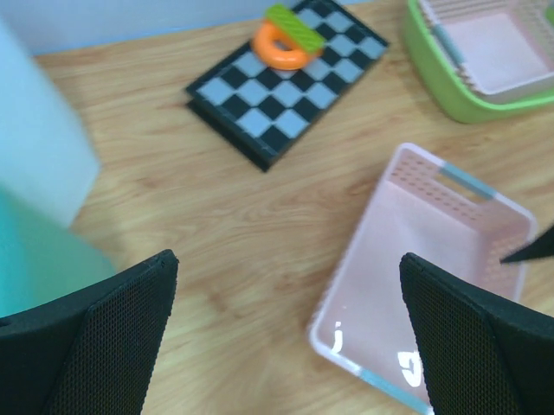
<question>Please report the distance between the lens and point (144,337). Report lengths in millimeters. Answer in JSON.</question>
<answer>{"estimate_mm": 116}</answer>
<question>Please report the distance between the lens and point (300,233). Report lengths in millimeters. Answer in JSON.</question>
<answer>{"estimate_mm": 510}</answer>
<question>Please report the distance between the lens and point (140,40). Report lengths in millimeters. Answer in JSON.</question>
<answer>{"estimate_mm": 583}</answer>
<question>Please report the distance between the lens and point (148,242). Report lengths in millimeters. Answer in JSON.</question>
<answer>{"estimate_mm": 472}</answer>
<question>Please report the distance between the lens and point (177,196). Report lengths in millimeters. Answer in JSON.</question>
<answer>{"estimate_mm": 500}</answer>
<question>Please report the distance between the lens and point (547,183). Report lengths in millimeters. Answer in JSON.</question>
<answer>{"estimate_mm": 614}</answer>
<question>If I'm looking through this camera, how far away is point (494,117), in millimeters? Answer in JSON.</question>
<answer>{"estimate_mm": 594}</answer>
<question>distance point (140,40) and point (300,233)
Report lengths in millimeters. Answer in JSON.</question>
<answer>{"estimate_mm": 389}</answer>
